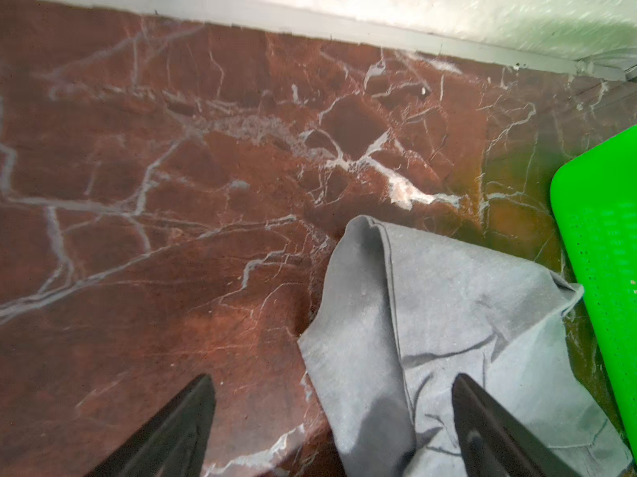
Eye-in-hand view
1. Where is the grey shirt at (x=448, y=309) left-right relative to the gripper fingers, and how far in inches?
right 2.6
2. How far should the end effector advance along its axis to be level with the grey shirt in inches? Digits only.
2.2
